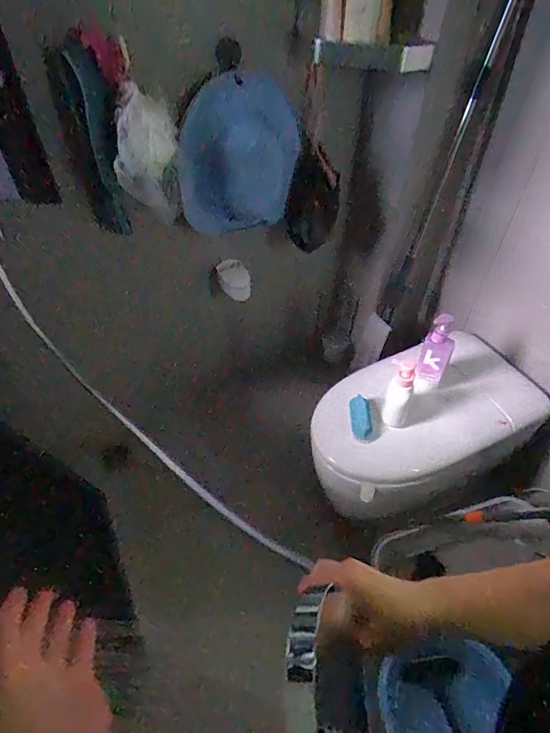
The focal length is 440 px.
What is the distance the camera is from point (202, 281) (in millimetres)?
1374

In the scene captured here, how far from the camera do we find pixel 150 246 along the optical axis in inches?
44.47

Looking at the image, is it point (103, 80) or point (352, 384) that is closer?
point (103, 80)

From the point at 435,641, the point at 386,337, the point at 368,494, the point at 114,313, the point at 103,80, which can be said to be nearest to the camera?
the point at 435,641

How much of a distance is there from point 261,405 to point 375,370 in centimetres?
40.7

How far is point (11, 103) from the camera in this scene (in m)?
0.64

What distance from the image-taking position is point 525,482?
4.282 feet

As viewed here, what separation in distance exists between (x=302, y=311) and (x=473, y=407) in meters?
0.58

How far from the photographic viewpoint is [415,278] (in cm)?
116.0

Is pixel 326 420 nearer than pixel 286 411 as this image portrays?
Yes

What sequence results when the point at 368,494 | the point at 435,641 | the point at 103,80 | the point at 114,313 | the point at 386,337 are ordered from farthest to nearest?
the point at 386,337 → the point at 114,313 → the point at 368,494 → the point at 103,80 → the point at 435,641

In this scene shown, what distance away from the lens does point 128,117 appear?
0.91 meters

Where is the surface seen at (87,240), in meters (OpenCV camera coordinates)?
(-0.458, -0.307, 1.065)

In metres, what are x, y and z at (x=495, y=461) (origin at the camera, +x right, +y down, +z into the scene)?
(0.661, 0.286, 1.310)

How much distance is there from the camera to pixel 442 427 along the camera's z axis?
1201 mm

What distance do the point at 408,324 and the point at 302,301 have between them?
340 millimetres

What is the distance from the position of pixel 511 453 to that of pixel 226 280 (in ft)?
3.30

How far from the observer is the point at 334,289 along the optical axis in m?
1.25

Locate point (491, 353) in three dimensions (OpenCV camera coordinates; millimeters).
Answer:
(663, -41, 1338)

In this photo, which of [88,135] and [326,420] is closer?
[88,135]

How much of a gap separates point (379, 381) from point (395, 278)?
0.985 feet

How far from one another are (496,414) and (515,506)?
1.048 feet

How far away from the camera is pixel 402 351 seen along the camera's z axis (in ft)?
4.67
